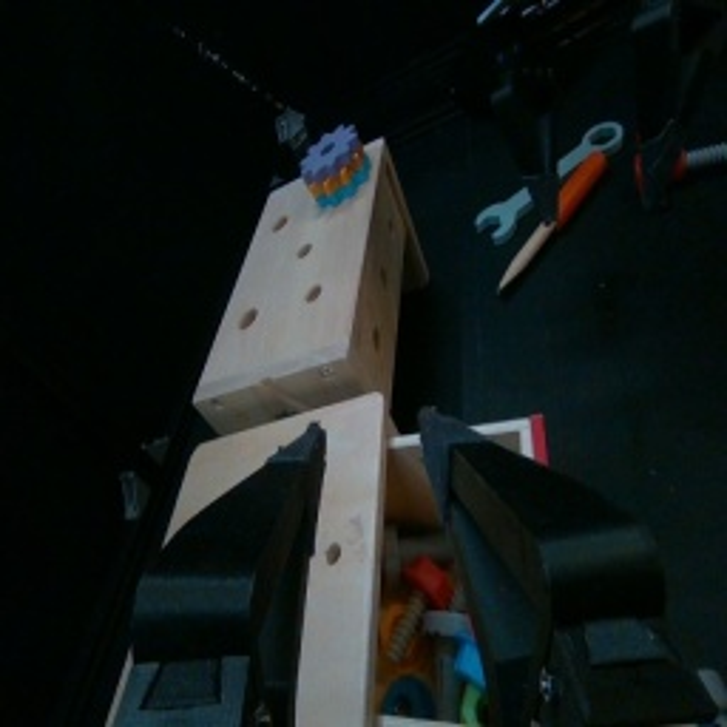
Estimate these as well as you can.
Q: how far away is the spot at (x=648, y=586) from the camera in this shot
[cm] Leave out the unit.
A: 7.2
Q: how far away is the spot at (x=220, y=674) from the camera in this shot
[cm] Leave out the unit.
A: 6.8
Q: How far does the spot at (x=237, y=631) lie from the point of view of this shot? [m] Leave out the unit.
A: 0.068
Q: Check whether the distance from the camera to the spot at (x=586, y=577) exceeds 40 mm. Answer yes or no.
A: Yes.
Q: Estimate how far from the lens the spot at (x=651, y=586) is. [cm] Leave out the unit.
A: 7.3
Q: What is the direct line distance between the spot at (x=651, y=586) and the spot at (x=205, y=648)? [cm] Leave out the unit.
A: 7.2
